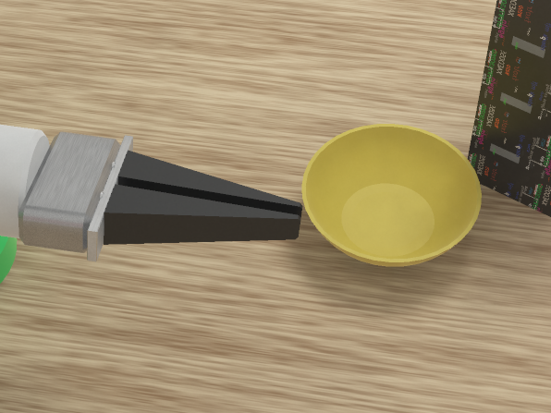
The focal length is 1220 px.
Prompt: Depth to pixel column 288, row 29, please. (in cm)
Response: 108 centimetres

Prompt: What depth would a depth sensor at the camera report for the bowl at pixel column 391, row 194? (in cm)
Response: 96 centimetres

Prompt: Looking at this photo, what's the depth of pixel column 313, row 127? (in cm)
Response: 101 centimetres

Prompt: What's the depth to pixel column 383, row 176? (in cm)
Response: 96 centimetres

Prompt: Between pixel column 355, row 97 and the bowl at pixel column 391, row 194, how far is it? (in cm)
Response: 11 centimetres

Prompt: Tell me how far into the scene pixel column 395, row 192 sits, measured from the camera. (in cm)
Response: 96 centimetres

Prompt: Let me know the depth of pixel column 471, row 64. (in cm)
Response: 105 centimetres

